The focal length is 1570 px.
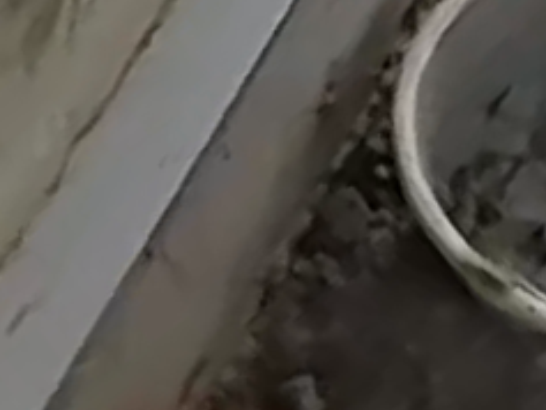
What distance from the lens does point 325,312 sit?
4.115 ft

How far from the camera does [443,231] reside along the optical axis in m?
1.07

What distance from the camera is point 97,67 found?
0.69m

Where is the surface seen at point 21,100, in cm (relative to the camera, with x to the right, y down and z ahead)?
(-10.2, -4.3, 63.6)

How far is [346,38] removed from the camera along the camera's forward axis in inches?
43.94

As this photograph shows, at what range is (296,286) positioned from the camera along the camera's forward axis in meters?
1.27

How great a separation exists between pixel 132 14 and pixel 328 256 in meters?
0.59

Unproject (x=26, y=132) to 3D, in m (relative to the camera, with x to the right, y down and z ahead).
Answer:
(-0.103, -0.030, 0.657)

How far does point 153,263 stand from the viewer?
3.127 feet

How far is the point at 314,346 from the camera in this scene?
125.5 cm

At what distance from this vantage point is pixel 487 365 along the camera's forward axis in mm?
1251

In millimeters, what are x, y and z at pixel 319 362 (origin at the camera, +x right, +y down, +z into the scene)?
(36, 125, 1255)

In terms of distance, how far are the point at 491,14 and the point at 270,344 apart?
13.44 inches

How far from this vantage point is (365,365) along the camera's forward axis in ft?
4.12
